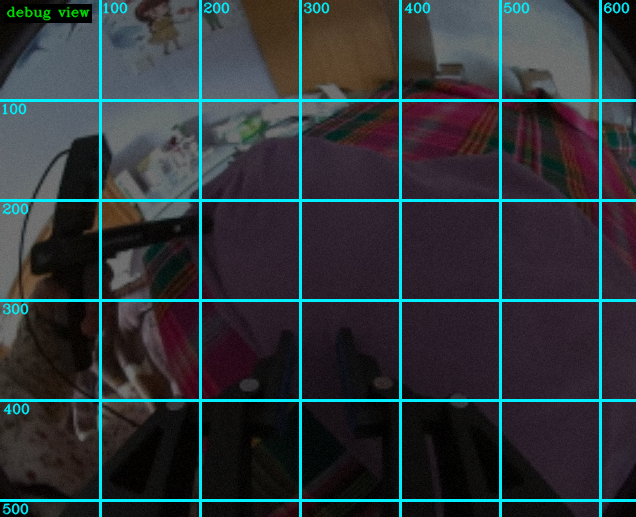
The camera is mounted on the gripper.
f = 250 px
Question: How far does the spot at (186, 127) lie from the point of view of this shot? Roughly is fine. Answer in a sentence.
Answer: The distance from the camera to the spot at (186, 127) is 97 centimeters.

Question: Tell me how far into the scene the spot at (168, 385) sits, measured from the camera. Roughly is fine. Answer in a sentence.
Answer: The camera depth at the spot at (168, 385) is 45 centimeters.

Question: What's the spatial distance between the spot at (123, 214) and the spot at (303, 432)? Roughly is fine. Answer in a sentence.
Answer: The real-world distance between the spot at (123, 214) and the spot at (303, 432) is approximately 111 centimeters.

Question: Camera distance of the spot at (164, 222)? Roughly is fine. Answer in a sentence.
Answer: Seen from the camera, the spot at (164, 222) lies at a depth of 17 centimeters.

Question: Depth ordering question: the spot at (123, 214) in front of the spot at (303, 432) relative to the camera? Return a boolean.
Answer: false

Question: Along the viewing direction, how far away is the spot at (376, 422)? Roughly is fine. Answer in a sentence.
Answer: The spot at (376, 422) lies at roughly 6 centimeters from the camera.

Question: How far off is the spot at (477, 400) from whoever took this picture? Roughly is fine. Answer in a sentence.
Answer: The spot at (477, 400) sits 8 centimeters from the camera.

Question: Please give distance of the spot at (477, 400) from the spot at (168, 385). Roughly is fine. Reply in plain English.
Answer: Straight-line distance, the spot at (477, 400) to the spot at (168, 385): 59 centimeters.

